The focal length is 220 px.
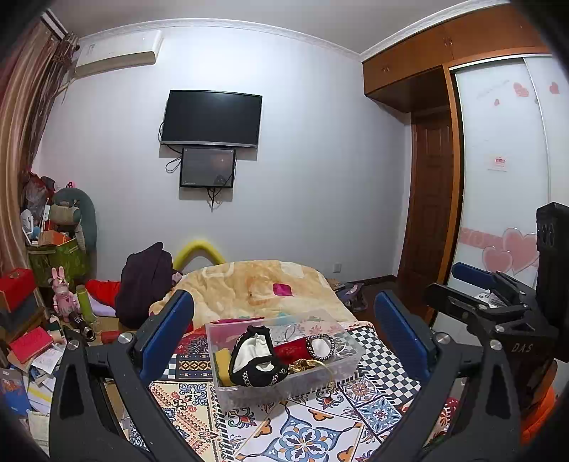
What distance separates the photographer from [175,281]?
92.3 cm

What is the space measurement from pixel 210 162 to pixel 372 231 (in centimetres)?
171.1

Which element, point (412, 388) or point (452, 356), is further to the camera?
point (412, 388)

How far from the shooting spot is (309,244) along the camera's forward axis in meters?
1.956

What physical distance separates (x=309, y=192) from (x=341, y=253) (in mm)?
702

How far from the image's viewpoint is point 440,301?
12.1 cm

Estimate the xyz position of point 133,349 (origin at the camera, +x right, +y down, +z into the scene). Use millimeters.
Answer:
(-60, 48, 61)

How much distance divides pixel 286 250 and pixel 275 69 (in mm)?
1616

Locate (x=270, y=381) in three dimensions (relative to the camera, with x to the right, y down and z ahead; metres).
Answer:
(-0.020, 0.202, 0.240)

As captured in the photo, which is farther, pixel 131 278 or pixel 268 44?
pixel 268 44

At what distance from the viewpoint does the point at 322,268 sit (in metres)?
2.059

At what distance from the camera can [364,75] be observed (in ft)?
5.890

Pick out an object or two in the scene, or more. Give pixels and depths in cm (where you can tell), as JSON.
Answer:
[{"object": "dark bag", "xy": [148, 284], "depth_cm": 77.4}, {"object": "gold chain", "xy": [306, 364]}, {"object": "clear plastic bin", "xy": [228, 393]}, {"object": "pink pouch", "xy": [283, 288], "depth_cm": 94.2}, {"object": "black-and-white pouch", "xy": [258, 357], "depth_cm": 27.9}, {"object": "pink rabbit toy", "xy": [62, 295]}]

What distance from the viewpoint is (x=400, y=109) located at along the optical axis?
2.011 metres

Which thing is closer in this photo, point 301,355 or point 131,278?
point 301,355

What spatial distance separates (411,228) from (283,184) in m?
1.538

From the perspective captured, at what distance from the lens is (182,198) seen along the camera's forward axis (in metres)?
1.511

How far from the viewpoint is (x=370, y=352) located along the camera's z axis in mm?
405
